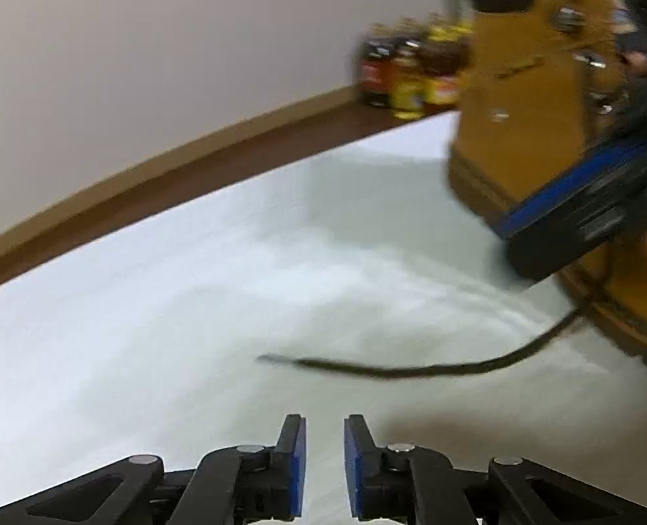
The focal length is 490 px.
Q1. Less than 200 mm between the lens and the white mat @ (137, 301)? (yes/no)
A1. no

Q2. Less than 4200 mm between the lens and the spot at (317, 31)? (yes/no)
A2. yes

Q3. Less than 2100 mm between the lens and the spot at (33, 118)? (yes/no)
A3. yes

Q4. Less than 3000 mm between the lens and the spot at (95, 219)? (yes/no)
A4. yes

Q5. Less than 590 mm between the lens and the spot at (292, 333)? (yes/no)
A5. yes

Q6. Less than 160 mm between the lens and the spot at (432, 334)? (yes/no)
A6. no

